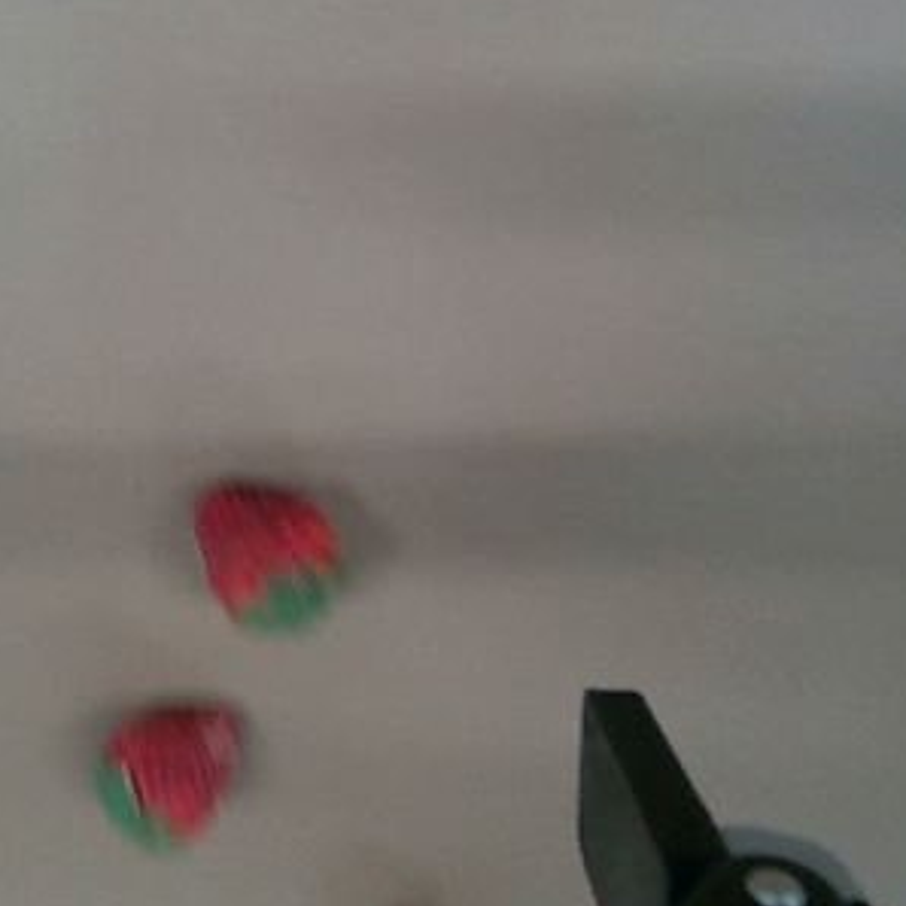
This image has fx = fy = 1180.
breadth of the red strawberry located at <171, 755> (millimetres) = 32
